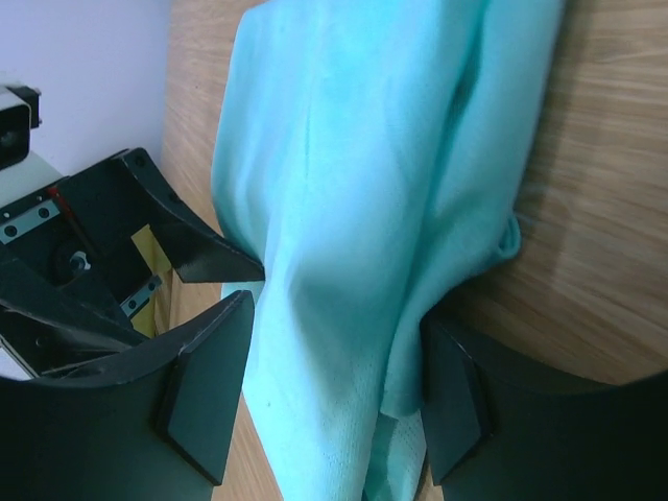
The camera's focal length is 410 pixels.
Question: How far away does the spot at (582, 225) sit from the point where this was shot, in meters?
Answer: Roughly 0.101m from the viewpoint.

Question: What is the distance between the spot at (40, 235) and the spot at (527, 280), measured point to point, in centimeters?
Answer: About 25.5cm apart.

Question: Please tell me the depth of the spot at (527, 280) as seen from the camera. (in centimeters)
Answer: 11.4cm.

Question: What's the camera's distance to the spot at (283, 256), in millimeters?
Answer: Maybe 166mm.

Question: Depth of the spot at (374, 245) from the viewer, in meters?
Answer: Looks like 0.125m.

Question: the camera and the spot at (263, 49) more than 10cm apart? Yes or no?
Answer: yes

